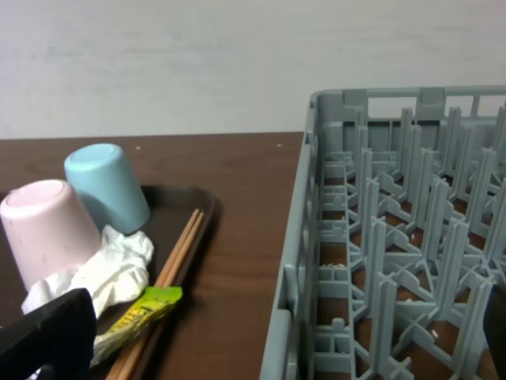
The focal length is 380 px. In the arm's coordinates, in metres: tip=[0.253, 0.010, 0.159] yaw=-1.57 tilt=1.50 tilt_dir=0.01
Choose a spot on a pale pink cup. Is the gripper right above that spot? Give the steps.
Pale pink cup: pixel (53, 234)
Going straight down, the gripper lands: below the picture
Error right in the picture ~ -0.207 m
Error up in the picture ~ 0.181 m
Picture right, in the arm's axes = (cos(yaw), sin(yaw)) = (cos(-1.57), sin(-1.57)) = (0.001, -1.000)
Picture up, in the arm's axes = (-sin(yaw), cos(yaw)) = (1.000, 0.001)
Move = error right * picture right + error up * picture up = -0.207 * (0.001, -1.000) + 0.181 * (1.000, 0.001) = (0.181, 0.207) m
Goal = tip + move = (0.253, 0.010) + (0.181, 0.207) = (0.434, 0.217) m
Length of the move = sqrt(0.181**2 + 0.207**2) = 0.275 m
Lined up (within 0.02 m)? 0.275 >= 0.02, so no
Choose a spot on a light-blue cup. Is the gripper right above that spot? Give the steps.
Light-blue cup: pixel (102, 178)
Going straight down, the gripper lands: below the picture
Error right in the picture ~ -0.196 m
Error up in the picture ~ 0.256 m
Picture right, in the arm's axes = (cos(yaw), sin(yaw)) = (cos(-1.57), sin(-1.57)) = (0.001, -1.000)
Picture up, in the arm's axes = (-sin(yaw), cos(yaw)) = (1.000, 0.001)
Move = error right * picture right + error up * picture up = -0.196 * (0.001, -1.000) + 0.256 * (1.000, 0.001) = (0.256, 0.196) m
Goal = tip + move = (0.253, 0.010) + (0.256, 0.196) = (0.509, 0.206) m
Length of the move = sqrt(0.256**2 + 0.196**2) = 0.322 m
Lined up (within 0.02 m)? 0.322 >= 0.02, so no
